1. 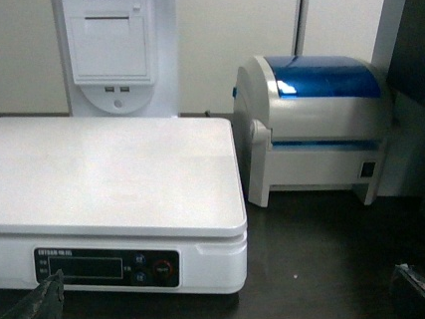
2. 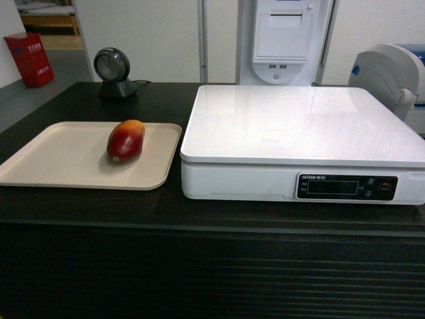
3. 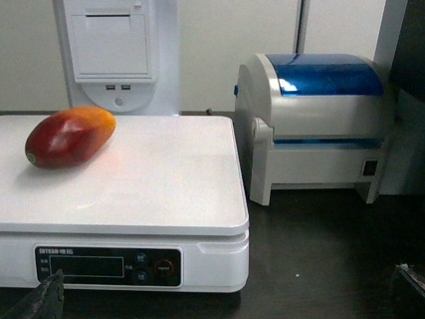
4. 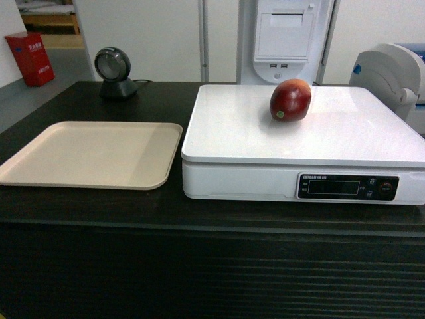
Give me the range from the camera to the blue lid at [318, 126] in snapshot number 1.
Around 499 millimetres.
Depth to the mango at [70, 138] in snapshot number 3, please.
Somewhere near 411 millimetres.
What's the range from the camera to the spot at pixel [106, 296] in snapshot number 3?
It's about 380 millimetres away.
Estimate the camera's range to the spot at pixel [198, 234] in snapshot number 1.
The spot at pixel [198, 234] in snapshot number 1 sits about 346 millimetres away.
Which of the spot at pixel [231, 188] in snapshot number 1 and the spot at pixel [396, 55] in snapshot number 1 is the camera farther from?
The spot at pixel [396, 55] in snapshot number 1.
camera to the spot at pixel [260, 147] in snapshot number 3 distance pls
It's about 511 millimetres away.
